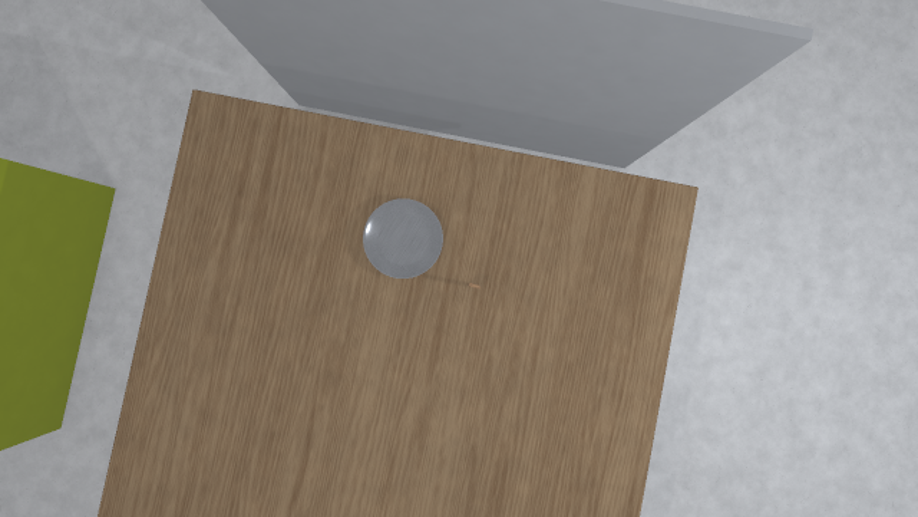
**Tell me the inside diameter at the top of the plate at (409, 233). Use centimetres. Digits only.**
17

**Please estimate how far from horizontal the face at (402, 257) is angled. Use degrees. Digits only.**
1

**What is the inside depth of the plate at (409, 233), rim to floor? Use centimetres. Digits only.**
2

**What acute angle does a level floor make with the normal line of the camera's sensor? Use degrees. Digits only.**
88

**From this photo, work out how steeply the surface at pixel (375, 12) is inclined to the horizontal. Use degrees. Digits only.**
90

